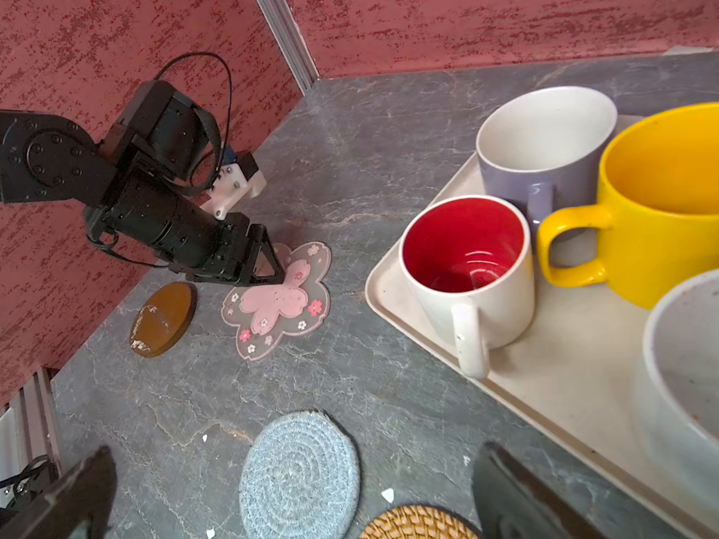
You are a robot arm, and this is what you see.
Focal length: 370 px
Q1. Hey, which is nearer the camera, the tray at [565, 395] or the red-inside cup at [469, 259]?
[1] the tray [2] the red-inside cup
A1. 1

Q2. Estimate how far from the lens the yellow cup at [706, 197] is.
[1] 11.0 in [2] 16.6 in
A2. 1

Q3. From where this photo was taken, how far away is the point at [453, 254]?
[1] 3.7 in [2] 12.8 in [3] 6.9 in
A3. 2

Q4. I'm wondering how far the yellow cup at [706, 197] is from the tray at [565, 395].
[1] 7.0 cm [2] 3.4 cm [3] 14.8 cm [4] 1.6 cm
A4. 3

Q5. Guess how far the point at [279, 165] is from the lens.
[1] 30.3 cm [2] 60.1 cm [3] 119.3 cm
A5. 2

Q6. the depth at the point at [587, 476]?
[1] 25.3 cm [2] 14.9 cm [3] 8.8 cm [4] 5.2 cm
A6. 1

